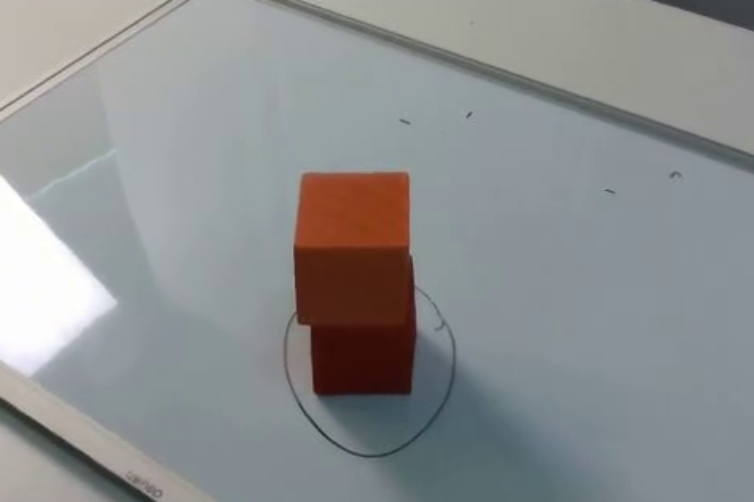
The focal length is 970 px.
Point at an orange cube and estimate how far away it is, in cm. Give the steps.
Position in the image: (354, 274)
Edge pixels: (352, 174), (352, 325)
Apparent size = 325 - 174 = 151 px
Real size ≈ 6.7 cm
Distance = focal length · real size / apparent size = 970 · 6.7 / 151 = 43.0 cm
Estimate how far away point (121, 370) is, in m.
0.502
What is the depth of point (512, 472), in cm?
44.6
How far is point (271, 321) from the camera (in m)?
0.518
